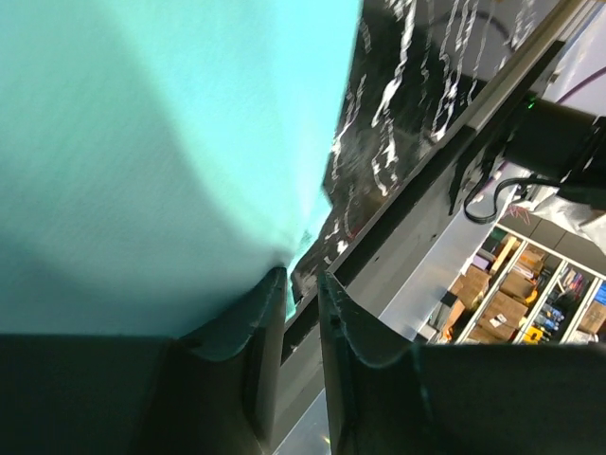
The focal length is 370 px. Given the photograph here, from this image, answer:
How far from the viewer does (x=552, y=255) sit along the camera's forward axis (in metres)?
3.752

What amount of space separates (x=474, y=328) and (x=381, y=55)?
4.204 meters

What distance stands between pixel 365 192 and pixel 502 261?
4.288 meters

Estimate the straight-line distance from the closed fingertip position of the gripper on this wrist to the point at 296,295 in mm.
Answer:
47

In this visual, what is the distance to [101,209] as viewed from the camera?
8.8 cm

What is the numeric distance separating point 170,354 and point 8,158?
5.9cm

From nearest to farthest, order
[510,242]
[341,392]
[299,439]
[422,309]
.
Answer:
[341,392] < [299,439] < [422,309] < [510,242]

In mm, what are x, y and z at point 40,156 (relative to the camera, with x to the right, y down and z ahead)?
(-53, -15, 74)

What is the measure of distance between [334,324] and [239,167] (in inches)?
2.25

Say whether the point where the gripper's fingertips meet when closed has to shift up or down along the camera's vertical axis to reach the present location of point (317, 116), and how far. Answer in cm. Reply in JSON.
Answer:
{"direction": "up", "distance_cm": 6.0}

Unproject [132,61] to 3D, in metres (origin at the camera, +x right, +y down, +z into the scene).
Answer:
(-0.037, -0.037, 0.079)

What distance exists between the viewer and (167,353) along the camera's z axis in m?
0.038

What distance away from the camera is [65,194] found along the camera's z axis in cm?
8.1

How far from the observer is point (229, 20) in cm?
9.0

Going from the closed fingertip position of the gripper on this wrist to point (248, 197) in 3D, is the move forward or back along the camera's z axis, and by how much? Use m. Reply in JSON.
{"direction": "back", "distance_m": 0.023}

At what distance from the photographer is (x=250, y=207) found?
0.129m

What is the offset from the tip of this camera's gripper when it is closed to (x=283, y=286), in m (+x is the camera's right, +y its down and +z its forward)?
(-0.006, 0.002, -0.008)

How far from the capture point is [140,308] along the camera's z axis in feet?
0.368

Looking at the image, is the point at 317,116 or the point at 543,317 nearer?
the point at 317,116

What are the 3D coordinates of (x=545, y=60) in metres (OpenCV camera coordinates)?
(0.229, -0.162, 0.346)

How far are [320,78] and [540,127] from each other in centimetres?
28.5

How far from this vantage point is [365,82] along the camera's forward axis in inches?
5.59

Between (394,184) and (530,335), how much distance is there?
13.772 ft

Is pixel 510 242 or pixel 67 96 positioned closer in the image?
pixel 67 96

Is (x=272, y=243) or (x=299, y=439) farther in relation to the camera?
(x=299, y=439)

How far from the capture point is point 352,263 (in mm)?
249

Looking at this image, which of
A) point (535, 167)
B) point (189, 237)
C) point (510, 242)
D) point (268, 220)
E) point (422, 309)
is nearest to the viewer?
point (189, 237)
